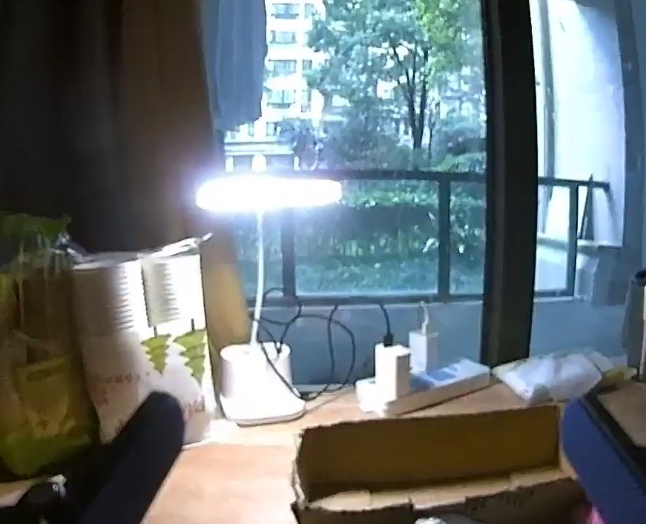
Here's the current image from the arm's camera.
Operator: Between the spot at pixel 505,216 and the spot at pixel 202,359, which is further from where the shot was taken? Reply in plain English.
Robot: Of the spot at pixel 202,359 and the spot at pixel 505,216, the one sitting further away is the spot at pixel 505,216.
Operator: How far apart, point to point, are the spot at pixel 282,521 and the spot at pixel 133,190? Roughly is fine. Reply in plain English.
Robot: The spot at pixel 282,521 and the spot at pixel 133,190 sit about 42cm from each other.
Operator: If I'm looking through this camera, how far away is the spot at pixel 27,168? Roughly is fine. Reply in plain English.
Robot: The depth of the spot at pixel 27,168 is 48cm.
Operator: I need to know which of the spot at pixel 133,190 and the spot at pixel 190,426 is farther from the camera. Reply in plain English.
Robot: Between the spot at pixel 133,190 and the spot at pixel 190,426, the one lying at greater depth is the spot at pixel 133,190.
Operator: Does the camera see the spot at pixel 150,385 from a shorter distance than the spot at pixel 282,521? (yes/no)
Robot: No.
